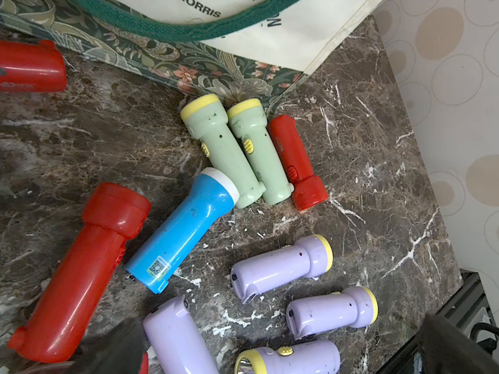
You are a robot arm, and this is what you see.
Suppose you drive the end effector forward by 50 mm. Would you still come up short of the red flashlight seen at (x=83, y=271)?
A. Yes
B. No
A. Yes
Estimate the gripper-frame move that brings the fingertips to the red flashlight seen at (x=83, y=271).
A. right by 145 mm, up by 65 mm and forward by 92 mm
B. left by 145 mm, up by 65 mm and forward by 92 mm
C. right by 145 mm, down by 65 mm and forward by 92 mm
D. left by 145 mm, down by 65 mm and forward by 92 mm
D. left by 145 mm, down by 65 mm and forward by 92 mm
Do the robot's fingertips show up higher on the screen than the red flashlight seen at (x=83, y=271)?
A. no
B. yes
A. no
